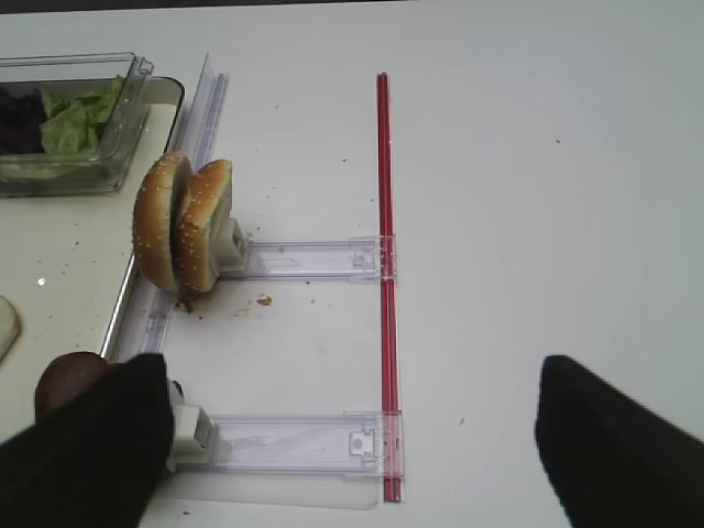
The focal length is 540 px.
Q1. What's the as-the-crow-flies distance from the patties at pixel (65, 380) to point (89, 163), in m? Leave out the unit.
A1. 0.190

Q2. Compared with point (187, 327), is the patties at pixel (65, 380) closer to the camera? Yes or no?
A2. Yes

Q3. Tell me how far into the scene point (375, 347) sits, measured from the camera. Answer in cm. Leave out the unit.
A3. 36.0

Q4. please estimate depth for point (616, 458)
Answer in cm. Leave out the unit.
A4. 8.8

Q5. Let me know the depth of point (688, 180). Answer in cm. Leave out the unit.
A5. 43.2

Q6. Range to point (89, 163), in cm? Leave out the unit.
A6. 41.4

